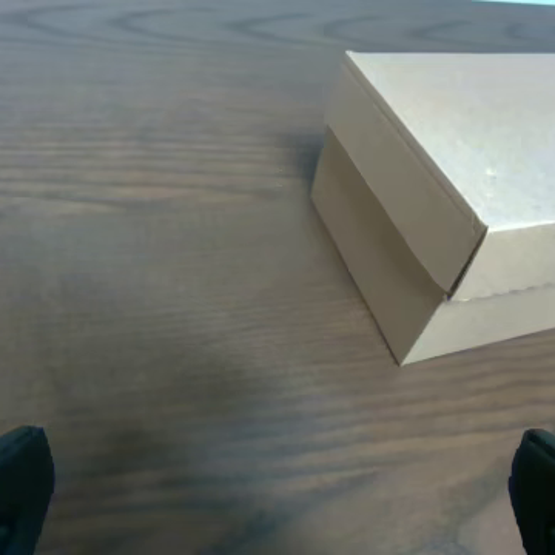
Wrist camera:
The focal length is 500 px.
Are the gripper fingertips closer than 0.2 metres to the box near (532, 190)? Answer in JSON.
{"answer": true}
